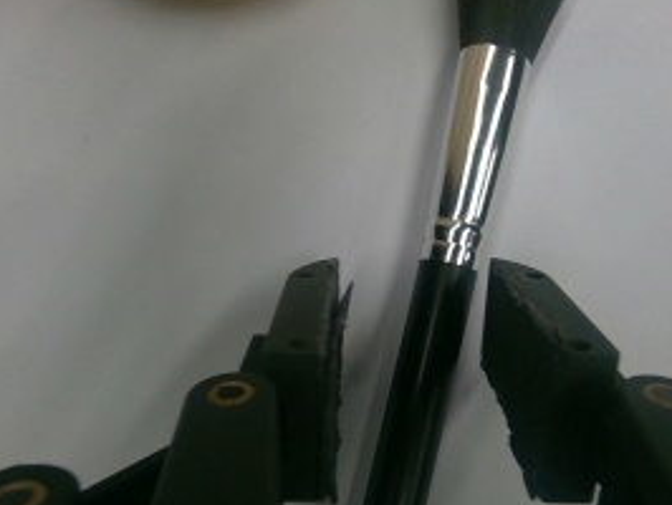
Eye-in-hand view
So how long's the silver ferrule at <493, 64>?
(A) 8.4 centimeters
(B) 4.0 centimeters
(B) 4.0 centimeters
